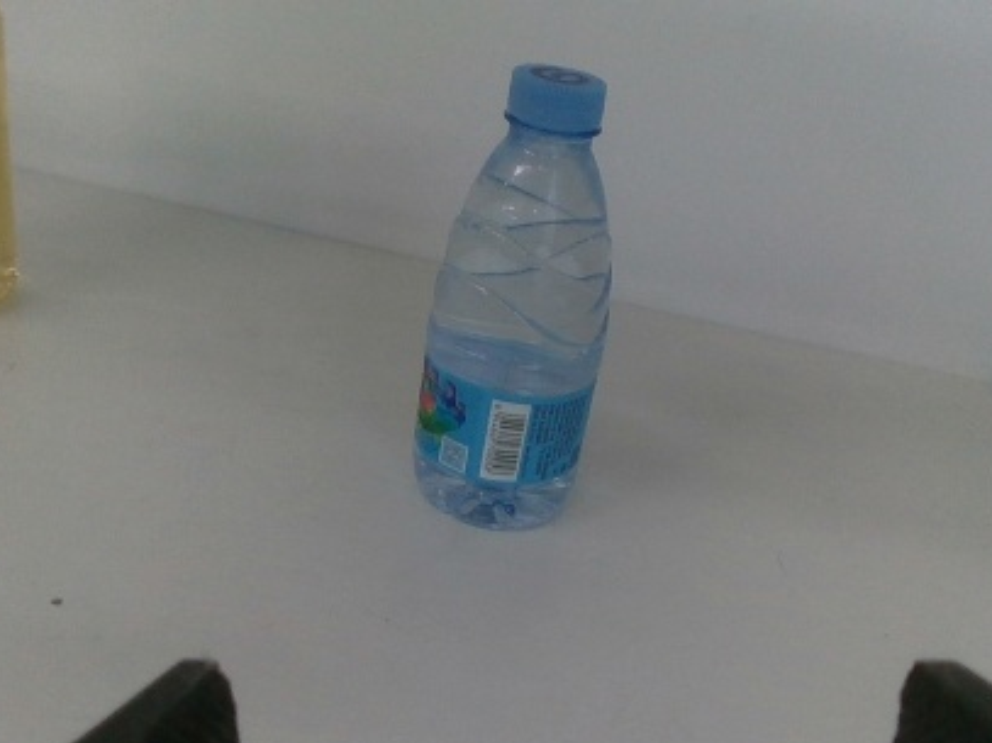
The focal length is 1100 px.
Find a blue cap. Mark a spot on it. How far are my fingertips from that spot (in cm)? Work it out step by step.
Where the fingertips would meet: pixel (566, 741), depth ≈ 11.9 cm
Blue cap: pixel (554, 93), depth ≈ 35.0 cm
Ahead = object depth - fingertip depth = 35.0 - 11.9 = 23.1 cm
Right of the fingertips ≈ 1.1 cm
Down from the fingertips ≈ -14.3 cm
Straight-line distance = sqrt(ahead^2 + right^2 + down^2) = sqrt(23.1^2 + 1.1^2 + (-14.3)^2) = 27.2 cm
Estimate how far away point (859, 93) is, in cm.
56.5
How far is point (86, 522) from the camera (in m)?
0.382
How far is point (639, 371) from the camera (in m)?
0.570
